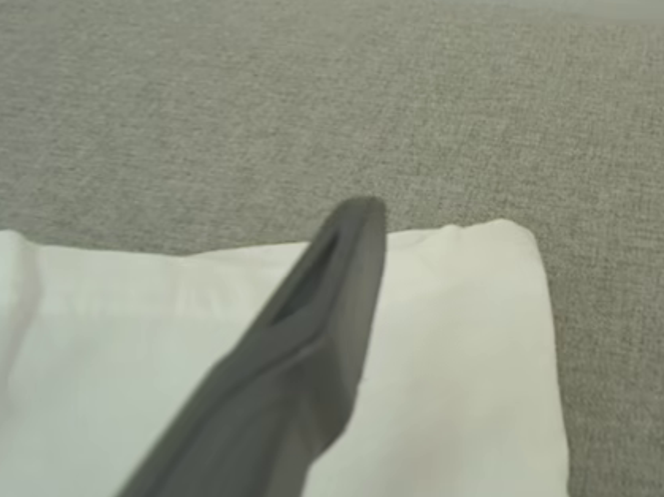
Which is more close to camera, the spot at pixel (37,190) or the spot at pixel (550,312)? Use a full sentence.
In the comparison between the spot at pixel (37,190) and the spot at pixel (550,312), the closer to the camera is the spot at pixel (550,312).
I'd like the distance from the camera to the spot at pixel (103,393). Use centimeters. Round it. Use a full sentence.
The spot at pixel (103,393) is at a depth of 19 cm.
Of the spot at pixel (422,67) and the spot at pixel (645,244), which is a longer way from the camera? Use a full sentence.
Checking the spot at pixel (422,67) against the spot at pixel (645,244), the farther from the camera turns out to be the spot at pixel (422,67).
